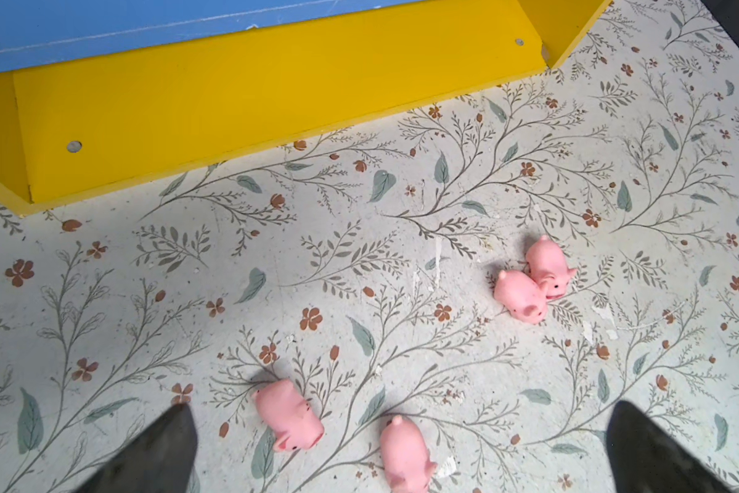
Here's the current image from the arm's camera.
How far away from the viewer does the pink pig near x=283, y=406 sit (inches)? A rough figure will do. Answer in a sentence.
Looking through the camera, the pink pig near x=283, y=406 is about 10 in away.

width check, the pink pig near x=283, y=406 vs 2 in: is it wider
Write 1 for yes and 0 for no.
0

